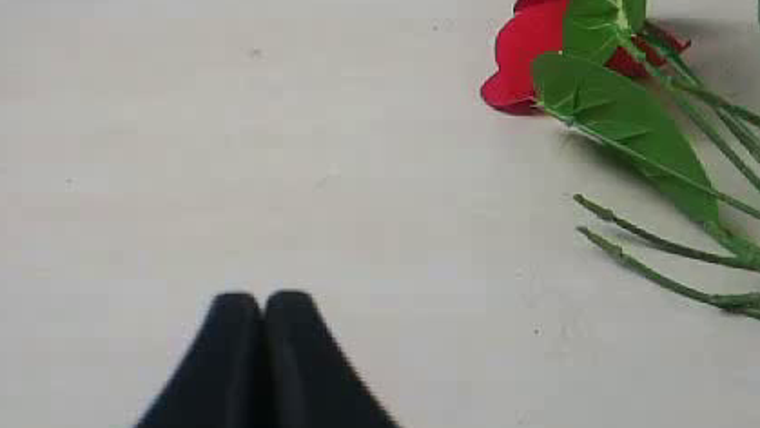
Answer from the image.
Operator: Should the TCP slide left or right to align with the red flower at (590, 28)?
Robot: right
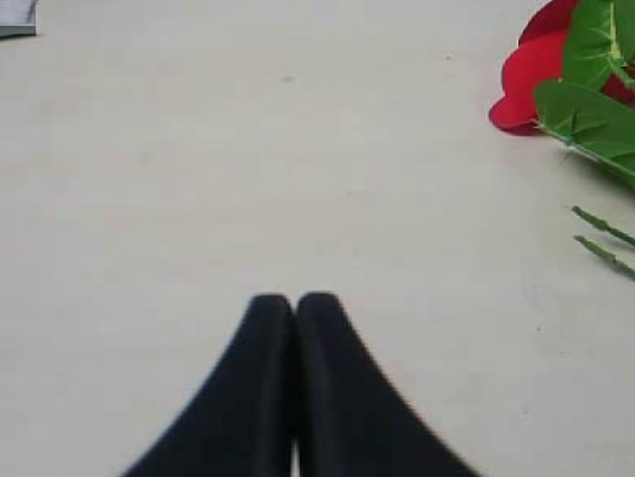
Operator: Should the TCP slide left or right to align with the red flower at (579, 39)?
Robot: right
